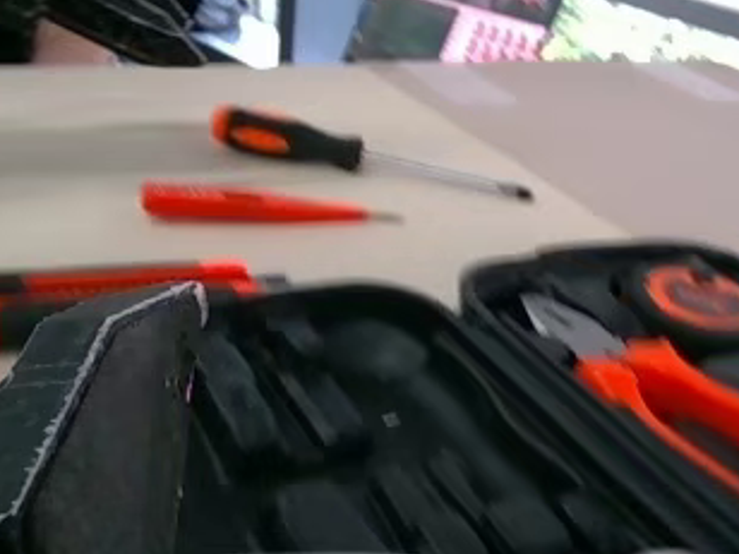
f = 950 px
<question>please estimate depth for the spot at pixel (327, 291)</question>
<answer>The spot at pixel (327, 291) sits about 33.2cm away.</answer>
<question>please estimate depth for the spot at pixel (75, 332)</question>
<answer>The spot at pixel (75, 332) sits about 7.7cm away.</answer>
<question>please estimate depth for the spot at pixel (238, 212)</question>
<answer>The spot at pixel (238, 212) sits about 44.2cm away.</answer>
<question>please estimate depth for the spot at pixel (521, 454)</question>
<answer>The spot at pixel (521, 454) sits about 27.3cm away.</answer>
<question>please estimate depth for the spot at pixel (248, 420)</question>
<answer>The spot at pixel (248, 420) sits about 27.4cm away.</answer>
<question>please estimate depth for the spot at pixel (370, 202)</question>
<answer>The spot at pixel (370, 202) sits about 49.9cm away.</answer>
